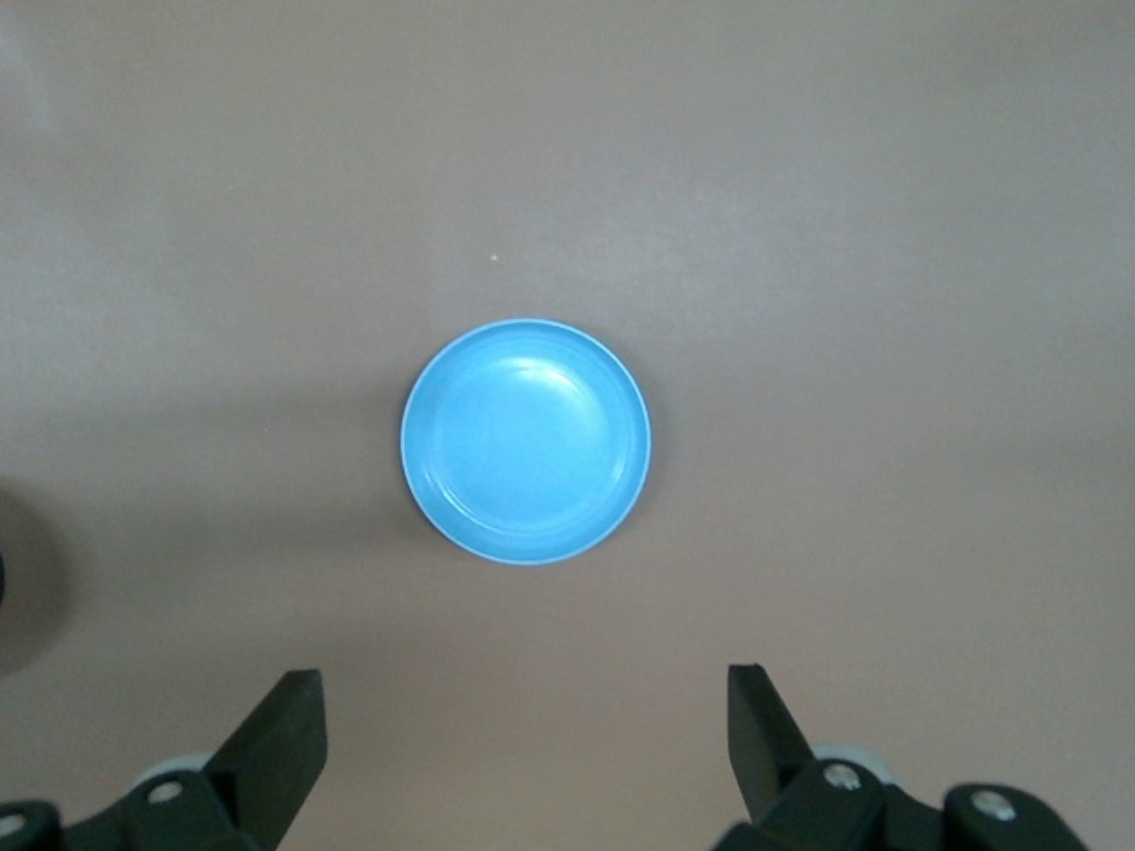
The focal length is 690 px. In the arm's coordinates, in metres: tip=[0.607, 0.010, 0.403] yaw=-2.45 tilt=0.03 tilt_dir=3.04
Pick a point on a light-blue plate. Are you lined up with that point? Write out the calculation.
Light-blue plate: pixel (525, 424)
Going straight down, the gripper lands at: (542, 432)
Gap right in the picture ≈ -0.013 m
Gap up in the picture ≈ 0.007 m
Picture right, in the arm's axes = (cos(yaw), sin(yaw)) = (cos(-2.45), sin(-2.45)) = (-0.770, -0.638)
Picture up, in the arm's axes = (-sin(yaw), cos(yaw)) = (0.638, -0.770)
Move = gap right × picture right + gap up × picture up = -0.013 × (-0.770, -0.638) + 0.007 × (0.638, -0.770) = (0.014, 0.003) m
Target = tip + move = (0.607, 0.010) + (0.014, 0.003) = (0.621, 0.013) m
Distance to move = √(0.014² + 0.003²) = 0.014 m
Lined up (within 0.02 m)? 0.014 < 0.02, so yes
